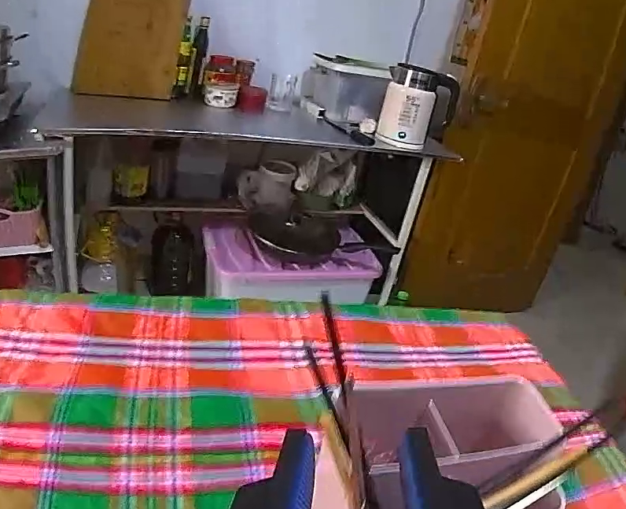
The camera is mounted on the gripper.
farther of the plaid tablecloth near (91,437) and pixel (495,161): pixel (495,161)
the steel counter near (248,130) depth estimate (feet): 4.0
the wooden door near (532,82) or the pink divided utensil holder near (445,437) in front: pink divided utensil holder
distance from the plaid tablecloth near (91,437) to the pink divided utensil holder near (445,437) (feet): 0.9
